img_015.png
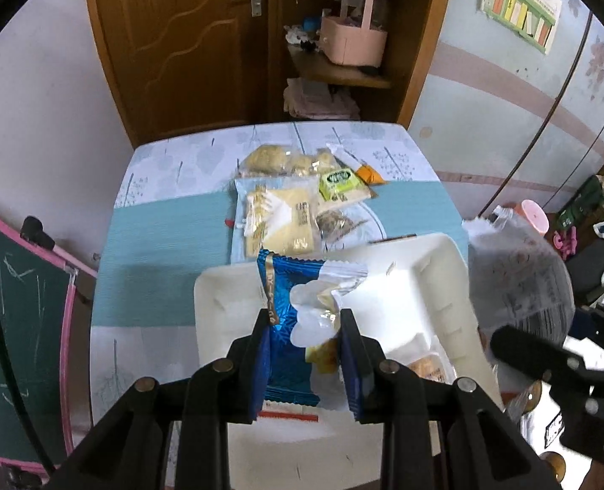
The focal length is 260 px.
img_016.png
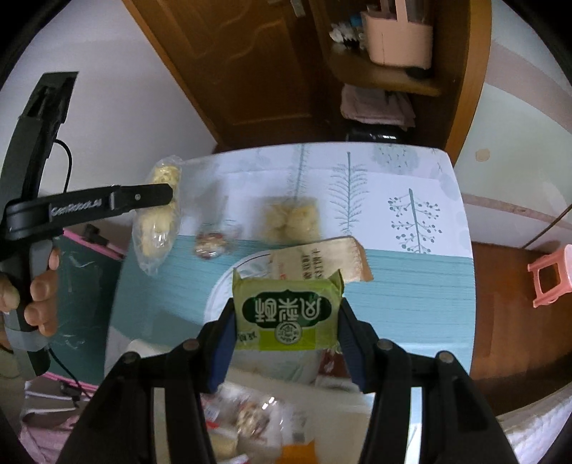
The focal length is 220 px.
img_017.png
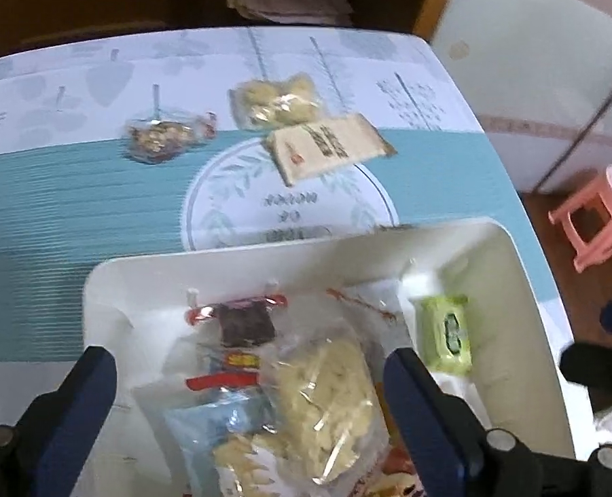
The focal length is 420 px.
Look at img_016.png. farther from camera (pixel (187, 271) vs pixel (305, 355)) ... pixel (187, 271)
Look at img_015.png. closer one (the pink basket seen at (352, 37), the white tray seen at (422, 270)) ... the white tray
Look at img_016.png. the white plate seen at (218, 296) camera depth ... 12.2 inches
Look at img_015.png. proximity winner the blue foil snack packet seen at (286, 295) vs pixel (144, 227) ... the blue foil snack packet seen at (286, 295)
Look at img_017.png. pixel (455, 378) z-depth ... 13.3 inches
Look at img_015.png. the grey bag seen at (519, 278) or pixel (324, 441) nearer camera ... the grey bag seen at (519, 278)
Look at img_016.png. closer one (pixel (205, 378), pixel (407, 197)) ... pixel (205, 378)
